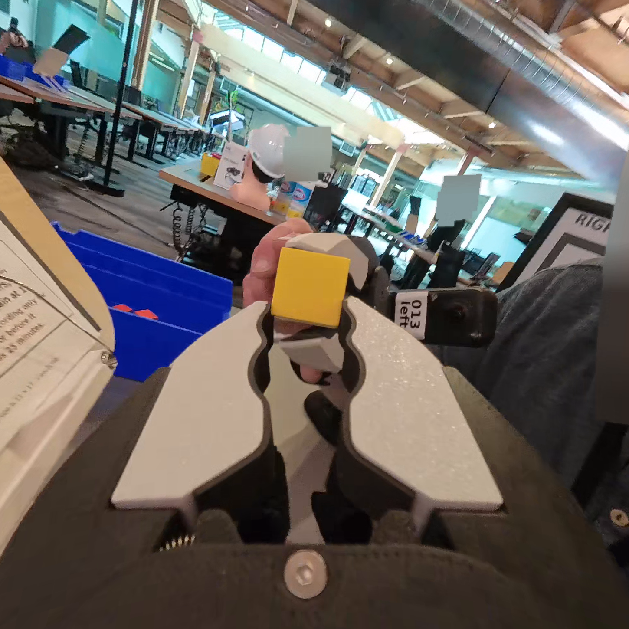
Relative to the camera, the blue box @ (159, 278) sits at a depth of 587 millimetres.
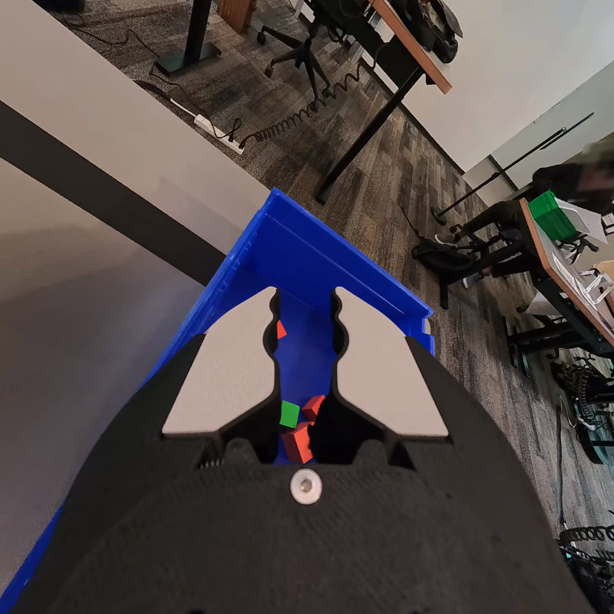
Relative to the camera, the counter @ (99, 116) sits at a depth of 270 millimetres.
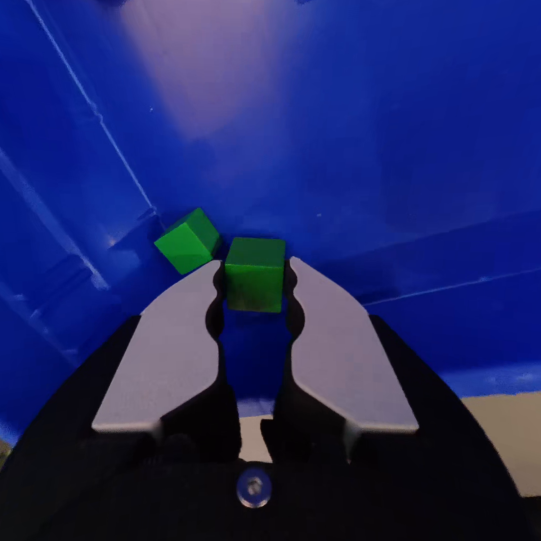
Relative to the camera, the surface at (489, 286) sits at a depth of 138 millimetres.
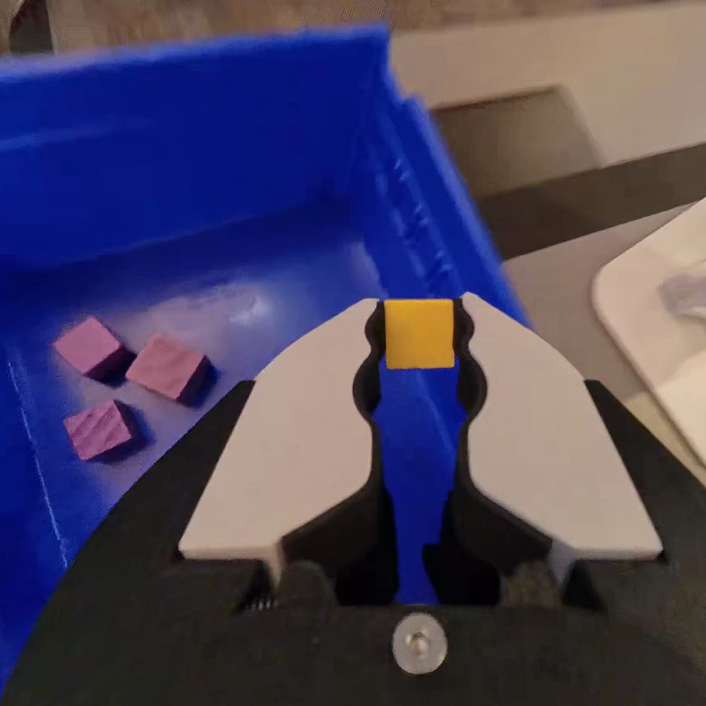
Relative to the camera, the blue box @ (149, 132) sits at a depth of 191 millimetres.
